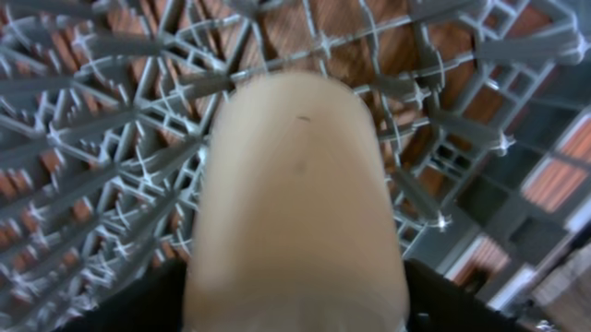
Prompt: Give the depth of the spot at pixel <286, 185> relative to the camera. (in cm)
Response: approx. 8.0 centimetres

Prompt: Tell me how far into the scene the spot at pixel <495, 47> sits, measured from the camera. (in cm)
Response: approx. 19.7 centimetres

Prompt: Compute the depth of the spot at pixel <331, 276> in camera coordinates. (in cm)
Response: approx. 6.9 centimetres

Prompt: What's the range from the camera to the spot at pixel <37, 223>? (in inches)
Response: approx. 10.7 inches

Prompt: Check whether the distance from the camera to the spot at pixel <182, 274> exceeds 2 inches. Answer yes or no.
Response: yes

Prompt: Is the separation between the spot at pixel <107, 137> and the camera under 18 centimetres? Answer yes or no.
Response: no

